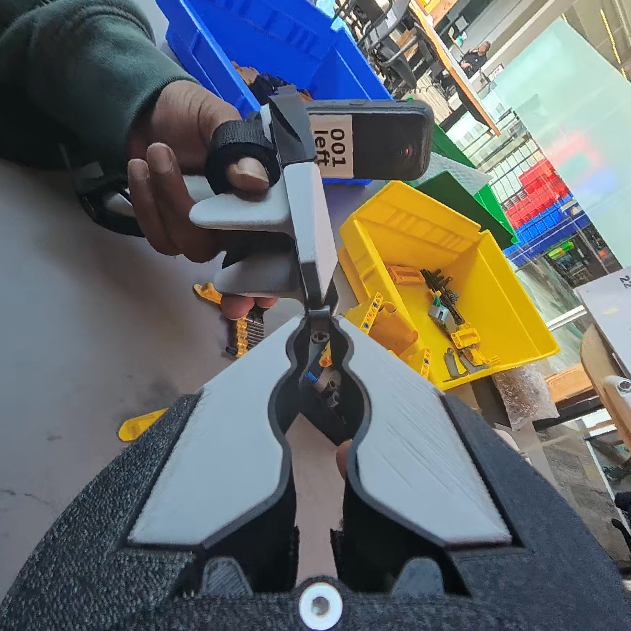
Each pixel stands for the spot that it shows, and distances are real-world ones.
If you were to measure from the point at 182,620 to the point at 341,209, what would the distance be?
0.517 m

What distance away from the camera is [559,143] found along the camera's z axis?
4640 mm

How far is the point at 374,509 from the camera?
6.5 cm

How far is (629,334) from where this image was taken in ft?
1.139

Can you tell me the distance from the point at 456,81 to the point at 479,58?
297.6 cm

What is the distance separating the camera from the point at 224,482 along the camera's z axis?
0.070m

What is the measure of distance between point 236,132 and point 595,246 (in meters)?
5.191

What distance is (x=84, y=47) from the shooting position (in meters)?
0.221

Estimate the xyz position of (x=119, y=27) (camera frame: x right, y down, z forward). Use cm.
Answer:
(-10.2, -14.9, 22.5)

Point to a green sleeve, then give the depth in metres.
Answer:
[15,46], 0.219 metres

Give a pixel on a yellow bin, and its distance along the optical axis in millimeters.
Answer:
(462, 275), 618 millimeters

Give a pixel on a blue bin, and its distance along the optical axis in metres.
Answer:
(253, 26), 0.511 metres

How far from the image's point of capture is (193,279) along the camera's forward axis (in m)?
0.289

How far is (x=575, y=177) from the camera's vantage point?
4.387m

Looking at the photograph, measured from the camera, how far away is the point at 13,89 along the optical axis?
0.246 meters

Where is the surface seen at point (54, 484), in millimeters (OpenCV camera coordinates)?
(-115, 77, 167)
